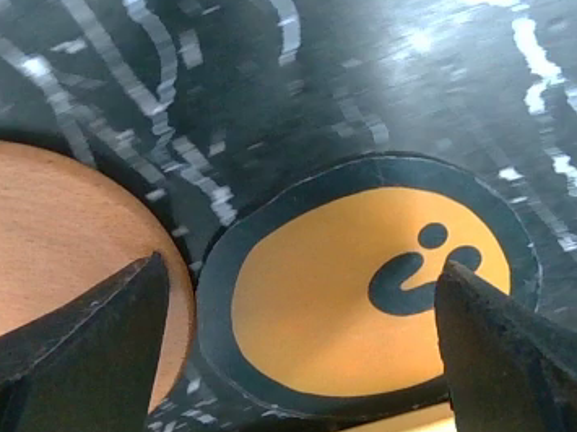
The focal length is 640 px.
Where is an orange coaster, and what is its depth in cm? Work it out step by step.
Pixel: (358, 298)
Endpoints: (205, 359), (520, 225)
Size in the image = sqrt((520 - 205)^2 + (359 - 225)^2) = 342 px
Actual size: about 9.1 cm
Distance from the camera = focal length * actual size / size in the image = 640 * 9.1 / 342 = 17.0 cm
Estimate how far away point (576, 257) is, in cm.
17.3
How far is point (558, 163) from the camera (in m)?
0.16
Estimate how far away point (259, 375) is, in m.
0.18
